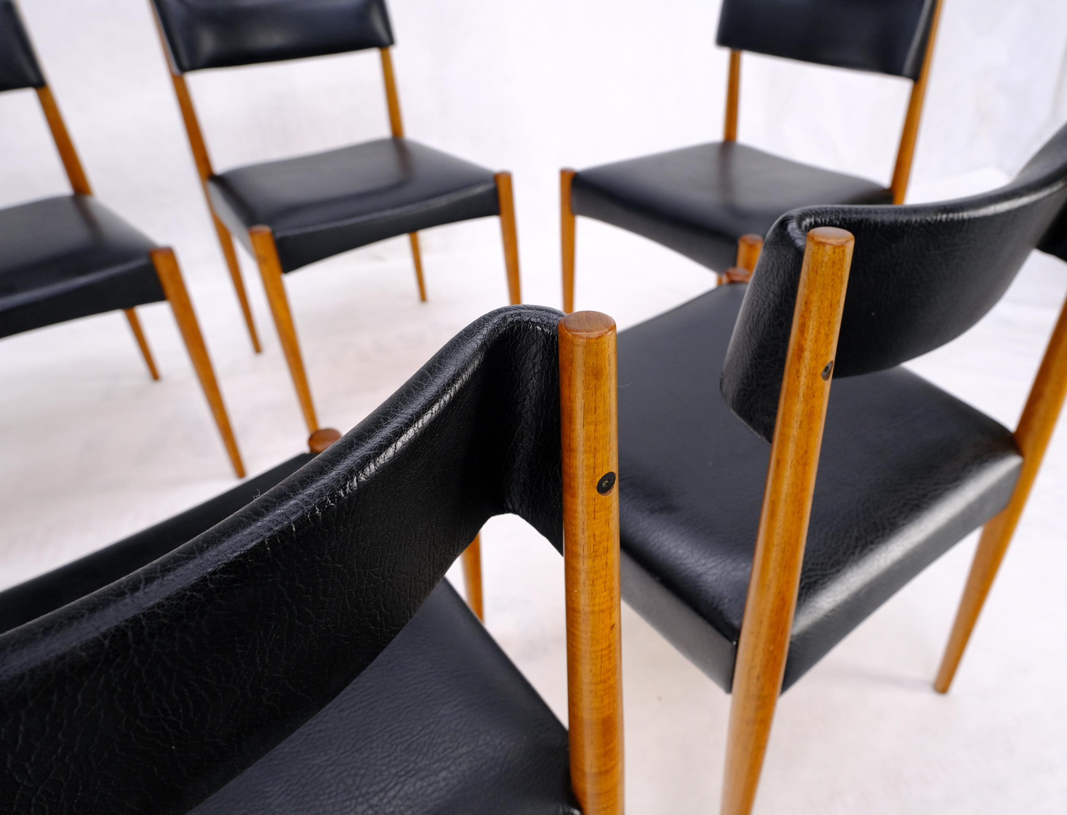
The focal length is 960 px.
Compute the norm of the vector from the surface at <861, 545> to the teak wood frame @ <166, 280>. 101.9 cm
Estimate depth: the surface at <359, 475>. 58.0 cm
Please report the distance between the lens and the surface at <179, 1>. 161.2 cm
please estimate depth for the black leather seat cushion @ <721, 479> 97.2 cm
